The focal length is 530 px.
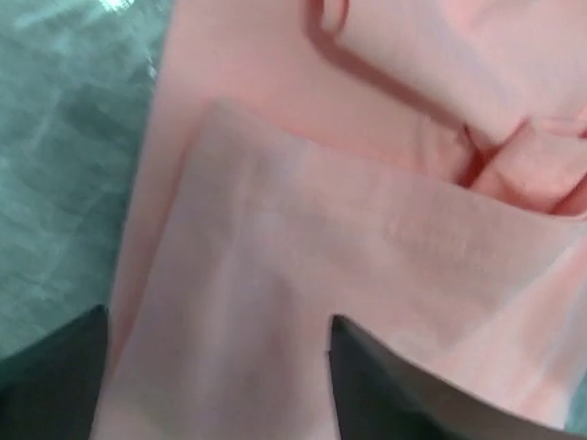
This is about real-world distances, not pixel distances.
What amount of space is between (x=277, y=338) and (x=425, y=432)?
0.450ft

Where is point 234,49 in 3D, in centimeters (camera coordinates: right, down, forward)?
(-1.9, -5.3, 17.0)

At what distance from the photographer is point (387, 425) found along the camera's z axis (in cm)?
8.9

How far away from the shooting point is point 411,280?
0.698 feet

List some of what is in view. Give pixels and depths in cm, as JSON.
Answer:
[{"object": "pink cloth", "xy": [349, 204], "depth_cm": 19.9}]

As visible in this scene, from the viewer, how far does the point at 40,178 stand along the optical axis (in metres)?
0.159

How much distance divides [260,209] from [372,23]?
0.070m

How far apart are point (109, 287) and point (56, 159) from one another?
47 millimetres

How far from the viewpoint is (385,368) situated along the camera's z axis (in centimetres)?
10.1

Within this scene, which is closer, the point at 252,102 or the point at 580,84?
the point at 252,102

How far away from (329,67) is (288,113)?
0.020 metres

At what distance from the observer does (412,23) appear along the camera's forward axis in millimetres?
180

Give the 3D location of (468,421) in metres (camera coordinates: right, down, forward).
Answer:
(0.025, 0.029, 0.076)

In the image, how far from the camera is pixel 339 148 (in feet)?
0.625

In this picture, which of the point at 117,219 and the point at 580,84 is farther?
the point at 580,84

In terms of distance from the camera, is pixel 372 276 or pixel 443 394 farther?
pixel 372 276

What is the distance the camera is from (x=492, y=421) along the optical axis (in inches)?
3.04

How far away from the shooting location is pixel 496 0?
7.87 inches
